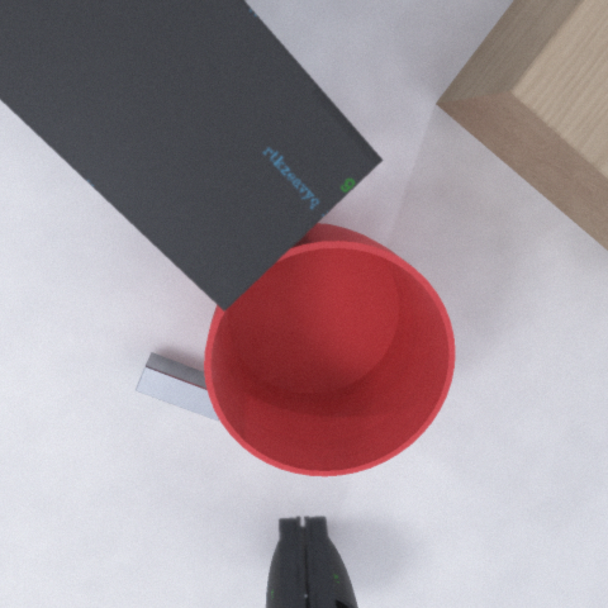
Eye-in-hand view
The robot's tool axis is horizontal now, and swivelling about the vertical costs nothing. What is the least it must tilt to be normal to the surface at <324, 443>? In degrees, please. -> About 1 degree.
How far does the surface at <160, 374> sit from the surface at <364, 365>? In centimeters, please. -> About 12 centimeters.
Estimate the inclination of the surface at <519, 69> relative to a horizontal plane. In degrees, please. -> About 89 degrees.
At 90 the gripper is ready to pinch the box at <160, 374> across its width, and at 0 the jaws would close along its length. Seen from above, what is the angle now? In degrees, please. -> About 26 degrees.
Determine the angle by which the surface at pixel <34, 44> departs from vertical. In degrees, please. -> About 90 degrees.
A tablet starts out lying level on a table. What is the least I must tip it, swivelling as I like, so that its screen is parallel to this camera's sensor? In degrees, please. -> About 17 degrees.
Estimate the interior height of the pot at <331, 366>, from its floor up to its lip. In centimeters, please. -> About 8 centimeters.
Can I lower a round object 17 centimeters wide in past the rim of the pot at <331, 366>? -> No.
